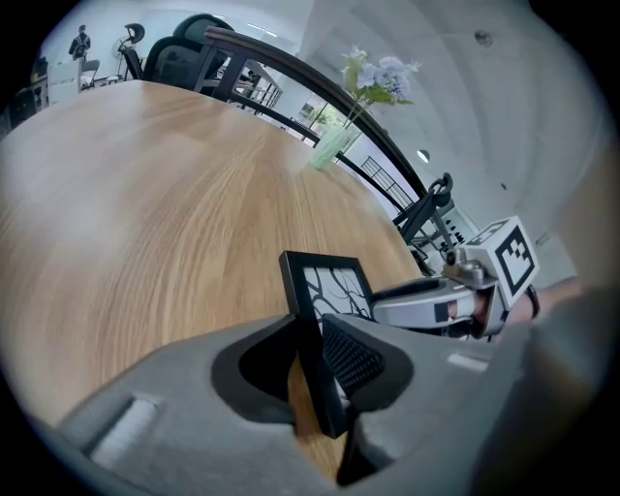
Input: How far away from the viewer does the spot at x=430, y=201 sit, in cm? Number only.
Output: 72.2
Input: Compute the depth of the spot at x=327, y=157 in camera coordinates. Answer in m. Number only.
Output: 0.337
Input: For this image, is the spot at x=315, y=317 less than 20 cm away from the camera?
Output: yes
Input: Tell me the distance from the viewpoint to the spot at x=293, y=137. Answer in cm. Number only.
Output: 44.7
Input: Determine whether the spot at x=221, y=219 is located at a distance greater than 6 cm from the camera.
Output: yes
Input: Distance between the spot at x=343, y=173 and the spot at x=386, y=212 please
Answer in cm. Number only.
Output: 26.8
